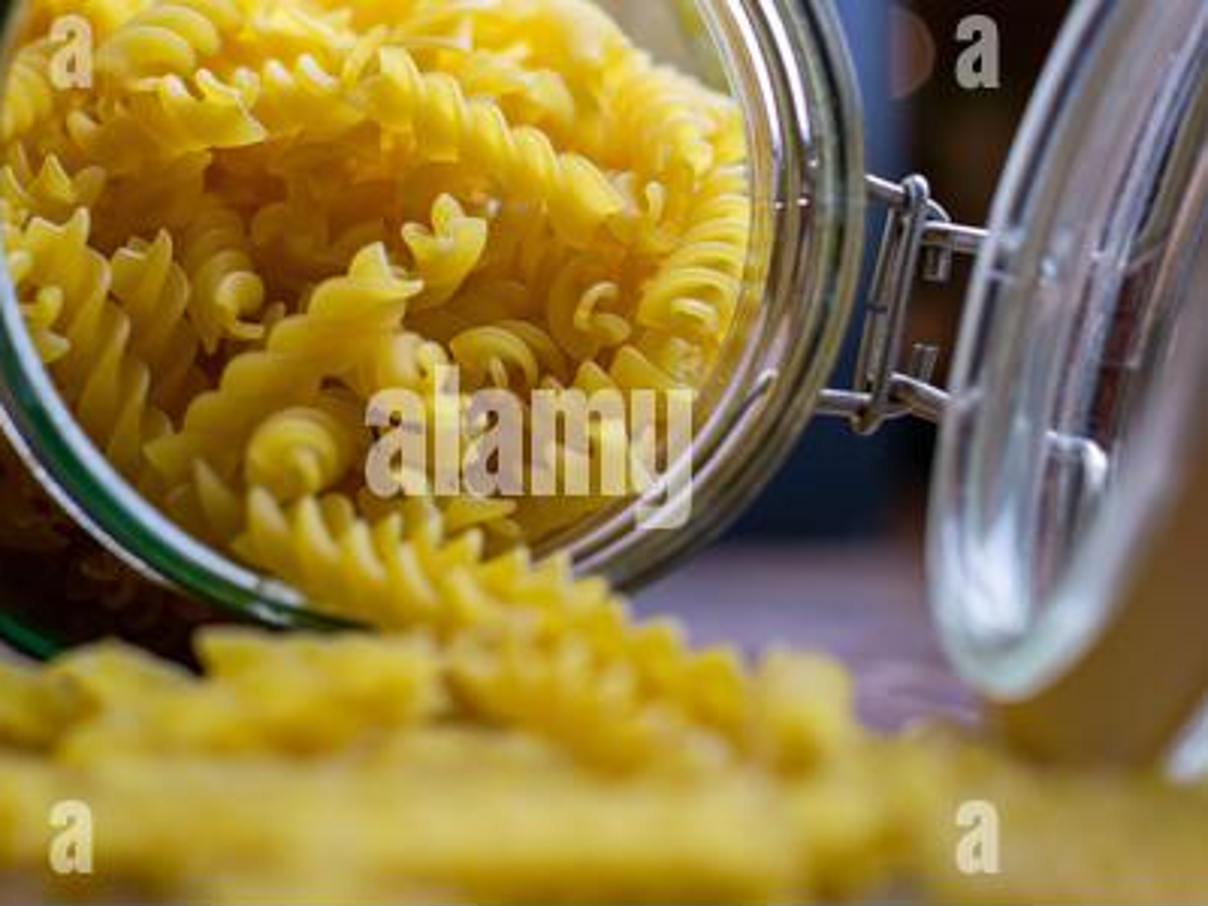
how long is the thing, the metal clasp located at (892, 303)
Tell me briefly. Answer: Roughly 28 millimeters.
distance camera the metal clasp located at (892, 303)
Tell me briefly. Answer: It's 315 millimeters away.
